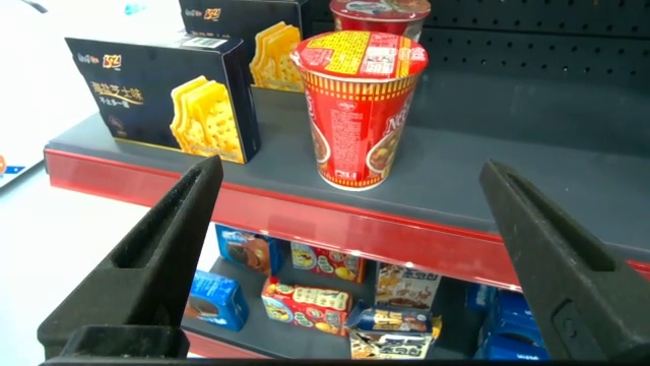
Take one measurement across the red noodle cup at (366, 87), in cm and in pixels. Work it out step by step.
Real size: about 11.5 cm
Endpoints: (353, 30), (388, 175)
Size in the image = sqrt((388 - 353)^2 + (175 - 30)^2) = 149 px
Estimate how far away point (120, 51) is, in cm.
25.8
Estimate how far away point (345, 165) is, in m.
0.25
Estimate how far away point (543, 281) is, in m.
0.09
